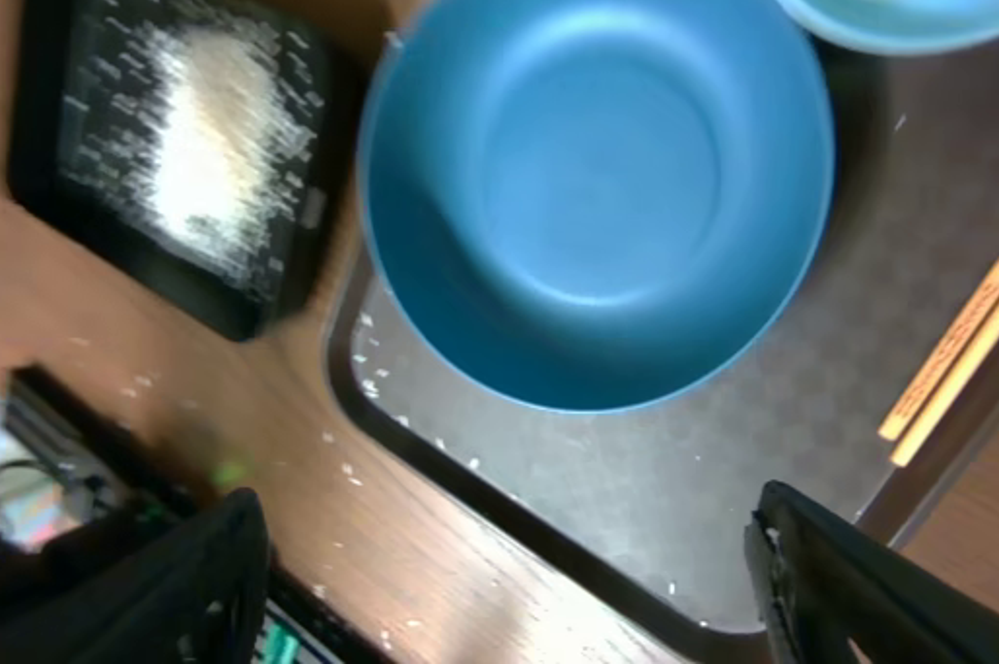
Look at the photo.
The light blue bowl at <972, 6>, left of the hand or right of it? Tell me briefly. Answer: Right.
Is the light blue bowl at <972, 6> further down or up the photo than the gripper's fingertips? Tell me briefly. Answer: In the photo, the light blue bowl at <972, 6> appears further up.
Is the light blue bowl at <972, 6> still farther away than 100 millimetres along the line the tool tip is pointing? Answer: Yes
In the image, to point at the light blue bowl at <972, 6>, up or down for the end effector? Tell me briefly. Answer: Shift up.
